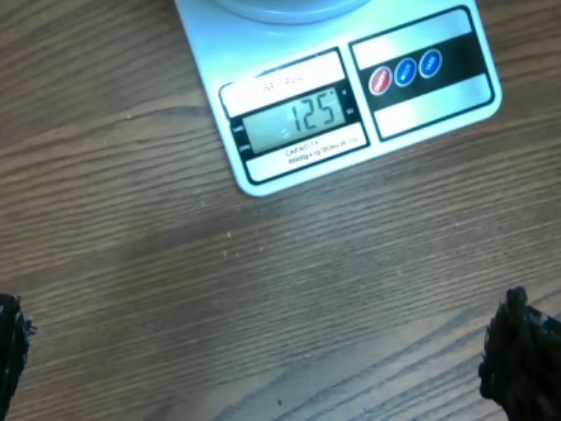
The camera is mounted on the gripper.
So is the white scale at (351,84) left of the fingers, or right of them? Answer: right
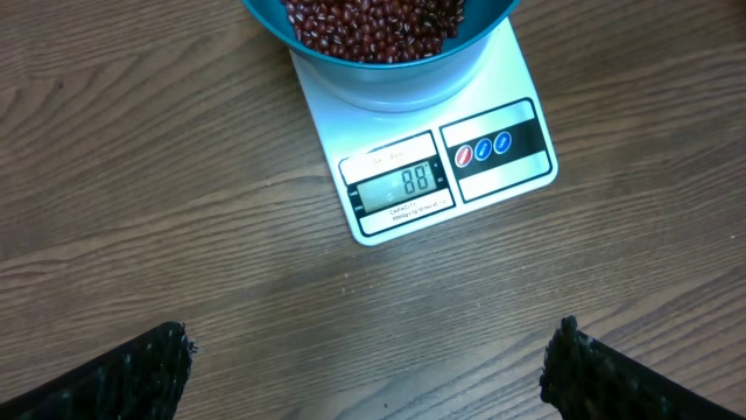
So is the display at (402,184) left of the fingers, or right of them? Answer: right
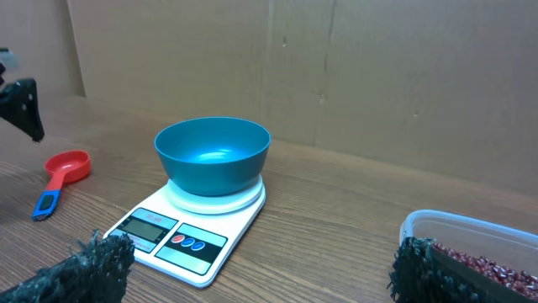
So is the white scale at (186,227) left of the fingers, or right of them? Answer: left
